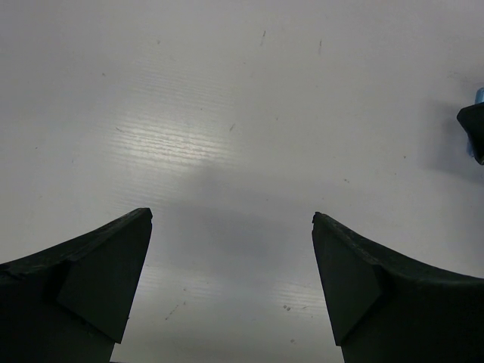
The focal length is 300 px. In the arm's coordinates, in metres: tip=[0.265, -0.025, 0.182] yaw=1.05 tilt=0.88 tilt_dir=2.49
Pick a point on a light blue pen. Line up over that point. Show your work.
Light blue pen: at (479, 96)
Spot straight below the gripper: (213, 198)
Error right in the picture ≈ 0.314 m
Error up in the picture ≈ 0.119 m
Picture right, in the arm's axes = (cos(yaw), sin(yaw)) = (cos(1.05), sin(1.05)) = (0.498, 0.867)
Picture up, in the arm's axes = (-sin(yaw), cos(yaw)) = (-0.867, 0.498)
Move = error right × picture right + error up × picture up = 0.314 × (0.498, 0.867) + 0.119 × (-0.867, 0.498) = (0.053, 0.331) m
Target = tip + move = (0.265, -0.025) + (0.053, 0.331) = (0.318, 0.306) m
Length of the move = √(0.053² + 0.331²) = 0.335 m
Lined up to begin with (within 0.02 m)? 0.335 ≥ 0.02, so no
